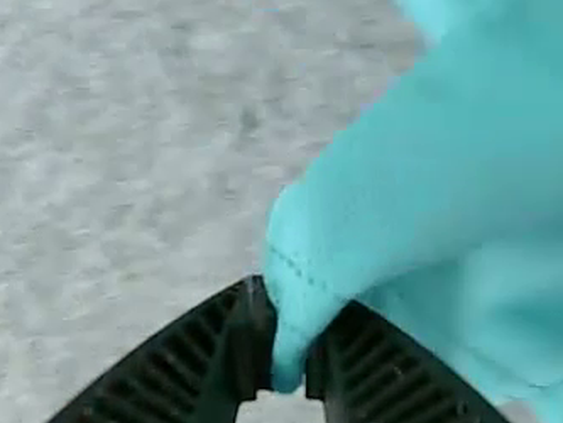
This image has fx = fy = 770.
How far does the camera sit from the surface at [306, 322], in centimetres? 12.4cm
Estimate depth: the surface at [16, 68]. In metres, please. 0.332m
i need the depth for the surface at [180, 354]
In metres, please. 0.114m
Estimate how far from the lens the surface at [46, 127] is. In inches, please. 13.0in
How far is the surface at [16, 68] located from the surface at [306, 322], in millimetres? 252mm
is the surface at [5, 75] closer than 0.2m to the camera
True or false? False
